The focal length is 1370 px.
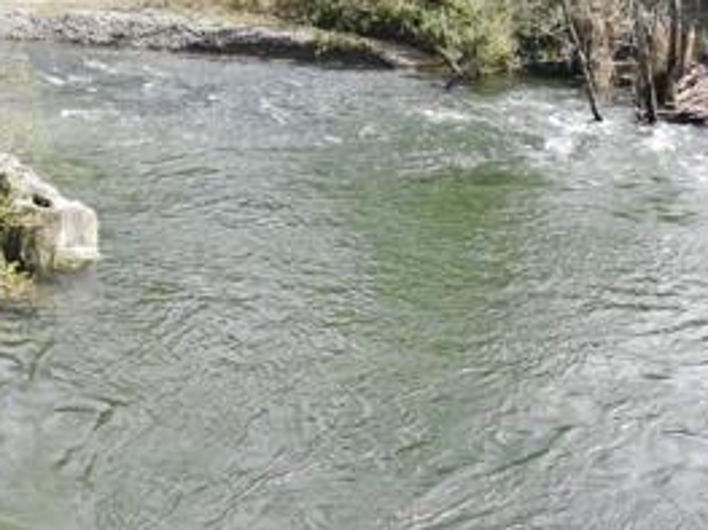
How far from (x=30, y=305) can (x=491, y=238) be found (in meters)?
9.74

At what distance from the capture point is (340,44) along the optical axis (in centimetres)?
4598

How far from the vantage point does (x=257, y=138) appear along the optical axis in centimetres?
3568

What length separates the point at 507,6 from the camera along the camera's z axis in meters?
43.8

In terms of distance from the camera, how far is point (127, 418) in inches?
801

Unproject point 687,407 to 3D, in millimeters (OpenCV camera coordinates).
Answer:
(5182, 2208, 20903)

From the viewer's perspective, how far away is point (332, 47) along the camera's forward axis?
4592 cm

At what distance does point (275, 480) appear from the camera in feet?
61.0

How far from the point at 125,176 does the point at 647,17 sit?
17.3 m

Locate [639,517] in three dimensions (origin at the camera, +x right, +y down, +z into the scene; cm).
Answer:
(376, 333, 1766)

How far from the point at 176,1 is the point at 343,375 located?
31387 mm

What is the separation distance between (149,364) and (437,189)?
11.5m

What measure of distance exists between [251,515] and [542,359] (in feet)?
23.0

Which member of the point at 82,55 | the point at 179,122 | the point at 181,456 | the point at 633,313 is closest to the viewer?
the point at 181,456

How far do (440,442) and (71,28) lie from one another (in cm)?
3093

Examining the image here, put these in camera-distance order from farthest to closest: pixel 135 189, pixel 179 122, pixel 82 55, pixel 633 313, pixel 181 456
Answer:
pixel 82 55
pixel 179 122
pixel 135 189
pixel 633 313
pixel 181 456

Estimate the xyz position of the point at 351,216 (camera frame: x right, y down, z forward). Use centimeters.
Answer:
(-5, -104, 2990)

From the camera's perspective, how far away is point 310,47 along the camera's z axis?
46145 mm

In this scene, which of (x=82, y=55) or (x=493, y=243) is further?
(x=82, y=55)

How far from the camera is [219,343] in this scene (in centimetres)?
2320

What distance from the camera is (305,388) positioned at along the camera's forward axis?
21.5 m

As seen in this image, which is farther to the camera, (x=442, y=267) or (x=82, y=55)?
(x=82, y=55)

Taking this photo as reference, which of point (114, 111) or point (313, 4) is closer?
point (114, 111)
